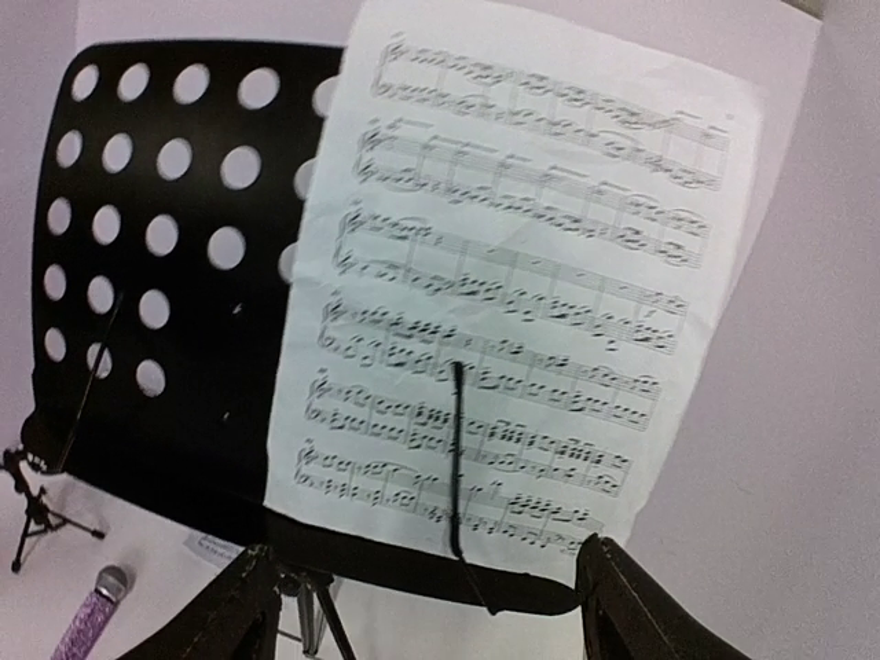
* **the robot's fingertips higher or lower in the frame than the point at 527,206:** lower
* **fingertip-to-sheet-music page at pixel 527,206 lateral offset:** right 47 mm
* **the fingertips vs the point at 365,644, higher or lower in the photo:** higher
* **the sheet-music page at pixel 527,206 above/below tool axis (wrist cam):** up 46 mm
